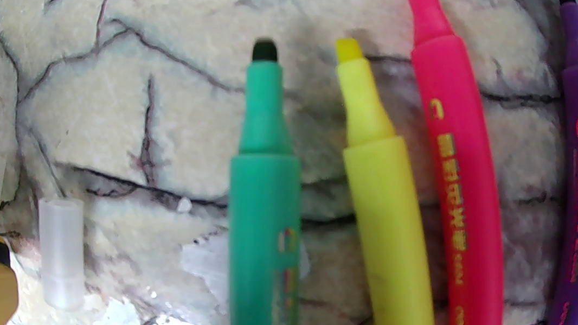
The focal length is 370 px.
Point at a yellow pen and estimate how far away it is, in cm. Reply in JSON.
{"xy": [377, 163], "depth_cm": 7.7}
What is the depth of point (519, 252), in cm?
7.9
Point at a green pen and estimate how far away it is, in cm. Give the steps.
Pixel: (267, 172)
Opposite edges: (229, 233), (299, 234)
Span in the image = √((299 − 229)² + (234 − 233)²) = 70 px
Actual span ≈ 1.3 cm
Distance = focal length × actual span / span in the image = 370 × 1.3 / 70 = 6.9 cm
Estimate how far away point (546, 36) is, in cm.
7.7
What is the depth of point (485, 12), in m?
0.082
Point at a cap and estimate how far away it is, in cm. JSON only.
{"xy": [59, 215], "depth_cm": 10.7}
